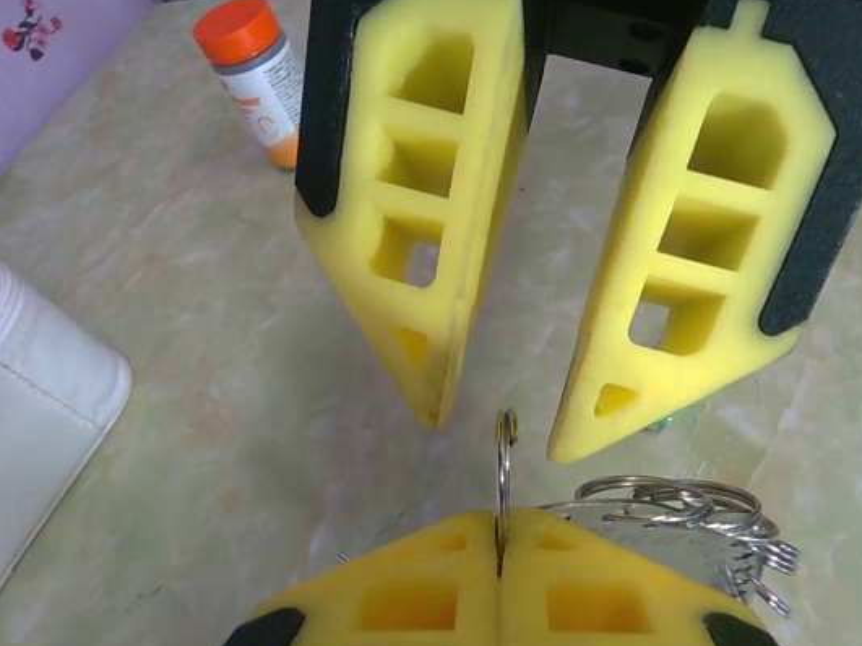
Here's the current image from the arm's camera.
claw alignment to the bottle = left 0.163 meters, then up 0.026 meters
the bottle approach depth from the jaw tips = 0.352 meters
